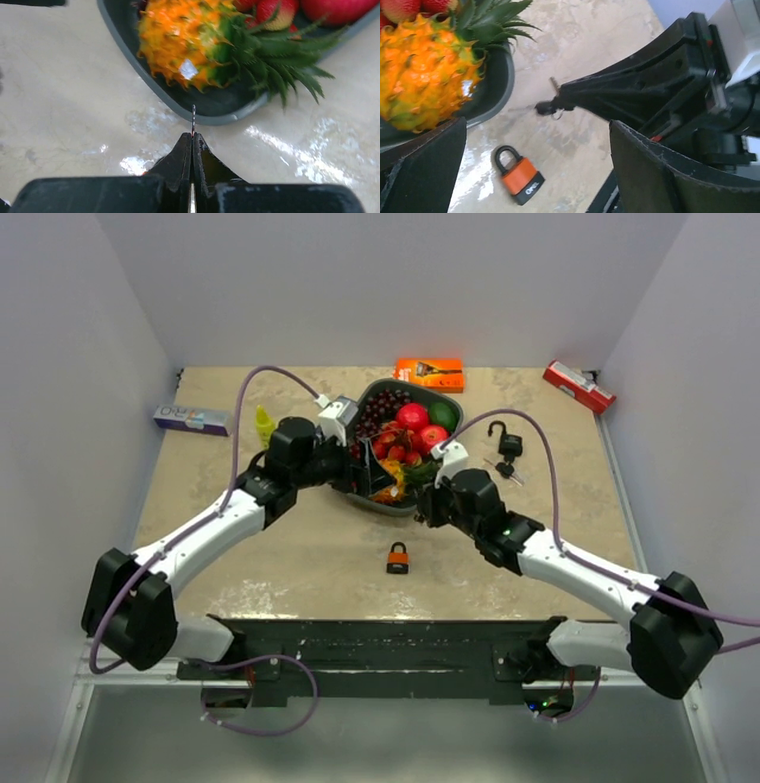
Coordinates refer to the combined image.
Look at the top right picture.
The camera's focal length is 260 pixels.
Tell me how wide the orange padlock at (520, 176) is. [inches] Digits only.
1.7
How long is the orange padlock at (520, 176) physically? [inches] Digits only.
2.9
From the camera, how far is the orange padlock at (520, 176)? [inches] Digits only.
12.8
